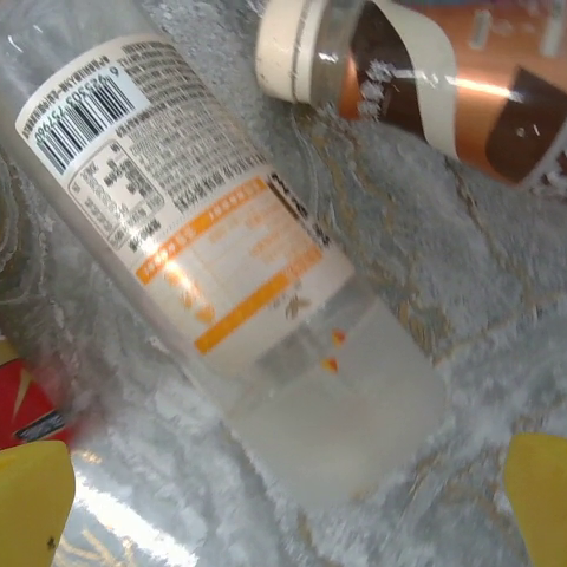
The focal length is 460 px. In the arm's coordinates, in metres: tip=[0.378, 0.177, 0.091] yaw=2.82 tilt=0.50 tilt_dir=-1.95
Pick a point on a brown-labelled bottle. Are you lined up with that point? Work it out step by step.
Brown-labelled bottle: at (503, 85)
Where the gripper would land: (285, 430)
Error right in the picture: about 0.060 m
Error up in the picture: about 0.089 m
Picture right, in the arm's axes = (cos(yaw), sin(yaw)) = (cos(2.82), sin(2.82)) = (-0.949, 0.316)
Picture up, in the arm's axes = (-sin(yaw), cos(yaw)) = (-0.316, -0.949)
Move = error right * picture right + error up * picture up = 0.060 * (-0.949, 0.316) + 0.089 * (-0.316, -0.949) = (-0.085, -0.066) m
New position = tip + move = (0.378, 0.177) + (-0.085, -0.066) = (0.293, 0.111) m
Length of the move = sqrt((-0.085)^2 + (-0.066)^2) = 0.108 m
Lined up (within 0.02 m)? 0.108 >= 0.02, so no
